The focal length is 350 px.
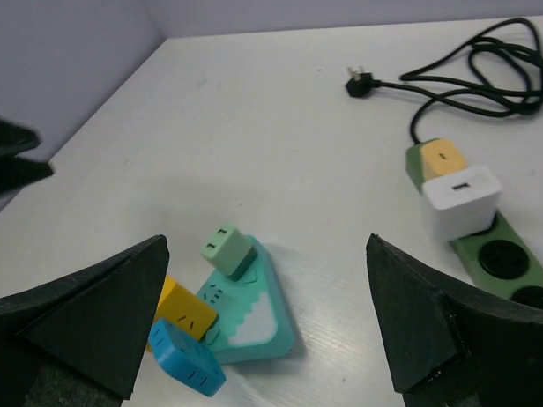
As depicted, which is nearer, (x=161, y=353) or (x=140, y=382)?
(x=161, y=353)

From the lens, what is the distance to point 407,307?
10.1 centimetres

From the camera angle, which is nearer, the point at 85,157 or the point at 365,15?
the point at 365,15

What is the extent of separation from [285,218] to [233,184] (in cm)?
10.7

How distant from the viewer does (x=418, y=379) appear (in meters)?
0.09

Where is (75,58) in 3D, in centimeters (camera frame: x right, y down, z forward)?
(-41.6, -30.8, 73.5)

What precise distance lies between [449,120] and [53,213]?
633mm

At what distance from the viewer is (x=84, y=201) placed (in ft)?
1.93

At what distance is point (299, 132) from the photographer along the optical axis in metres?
0.51

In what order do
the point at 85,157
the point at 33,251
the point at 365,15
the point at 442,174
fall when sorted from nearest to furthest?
the point at 442,174
the point at 33,251
the point at 365,15
the point at 85,157

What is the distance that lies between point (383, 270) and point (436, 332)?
43mm

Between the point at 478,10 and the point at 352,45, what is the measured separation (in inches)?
7.59

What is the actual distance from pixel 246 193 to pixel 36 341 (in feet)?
1.31

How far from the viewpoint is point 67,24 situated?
0.71m

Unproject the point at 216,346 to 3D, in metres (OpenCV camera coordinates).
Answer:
(-0.049, 0.128, 0.308)

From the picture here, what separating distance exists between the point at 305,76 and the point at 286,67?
55 millimetres

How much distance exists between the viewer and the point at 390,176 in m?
0.41

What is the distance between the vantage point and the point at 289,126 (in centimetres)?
52.2

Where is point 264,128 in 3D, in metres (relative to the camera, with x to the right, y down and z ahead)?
(-0.011, -0.117, 0.540)

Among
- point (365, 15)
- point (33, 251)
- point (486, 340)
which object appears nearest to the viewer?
point (486, 340)

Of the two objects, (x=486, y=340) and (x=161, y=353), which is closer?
(x=486, y=340)

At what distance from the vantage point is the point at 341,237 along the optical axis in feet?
1.25

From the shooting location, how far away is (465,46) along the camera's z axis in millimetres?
478
